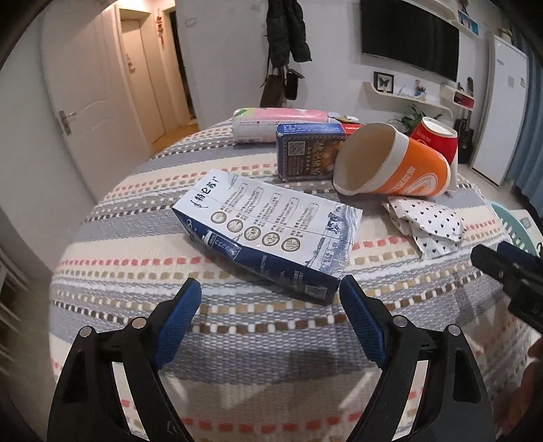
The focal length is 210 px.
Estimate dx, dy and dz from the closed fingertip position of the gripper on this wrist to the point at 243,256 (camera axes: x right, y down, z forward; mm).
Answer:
(-17, -15, -1)

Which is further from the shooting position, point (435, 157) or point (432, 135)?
point (432, 135)

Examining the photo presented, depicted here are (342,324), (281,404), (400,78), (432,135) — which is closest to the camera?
(281,404)

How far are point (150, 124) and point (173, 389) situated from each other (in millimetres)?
3070

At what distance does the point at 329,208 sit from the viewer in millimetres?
134

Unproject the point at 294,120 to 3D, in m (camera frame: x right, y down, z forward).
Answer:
(0.029, -0.133, 0.241)

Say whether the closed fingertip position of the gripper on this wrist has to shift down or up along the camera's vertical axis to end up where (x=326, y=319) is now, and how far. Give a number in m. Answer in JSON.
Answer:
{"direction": "down", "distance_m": 0.028}

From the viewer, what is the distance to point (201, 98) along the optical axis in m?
1.38

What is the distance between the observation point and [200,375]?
102mm

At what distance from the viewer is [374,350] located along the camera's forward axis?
66mm

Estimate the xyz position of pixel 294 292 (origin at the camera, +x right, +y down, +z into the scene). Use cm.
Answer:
(1.6, 4.7, 14.1)

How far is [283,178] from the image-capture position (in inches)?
8.41

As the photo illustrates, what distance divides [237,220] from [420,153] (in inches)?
5.95

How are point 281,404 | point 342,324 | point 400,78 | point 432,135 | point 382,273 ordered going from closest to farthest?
point 281,404 < point 342,324 < point 382,273 < point 432,135 < point 400,78

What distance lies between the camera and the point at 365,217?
182 mm

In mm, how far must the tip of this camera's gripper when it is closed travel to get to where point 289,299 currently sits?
22

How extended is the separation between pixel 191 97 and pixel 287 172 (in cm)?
164.6

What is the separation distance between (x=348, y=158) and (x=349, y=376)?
16.8 centimetres

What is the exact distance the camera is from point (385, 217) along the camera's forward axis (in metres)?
0.18

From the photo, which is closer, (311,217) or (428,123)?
(311,217)

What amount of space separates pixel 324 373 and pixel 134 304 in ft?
0.49

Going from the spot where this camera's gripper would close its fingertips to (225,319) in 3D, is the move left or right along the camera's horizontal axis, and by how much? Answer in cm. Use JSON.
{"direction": "left", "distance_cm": 3.1}

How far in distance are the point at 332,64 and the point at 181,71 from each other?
7.628 feet

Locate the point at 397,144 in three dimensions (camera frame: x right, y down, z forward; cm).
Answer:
(8.9, -5.7, 12.0)

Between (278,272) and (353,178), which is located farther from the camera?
(353,178)

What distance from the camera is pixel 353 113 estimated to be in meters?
1.47

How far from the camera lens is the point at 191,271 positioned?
0.512 ft
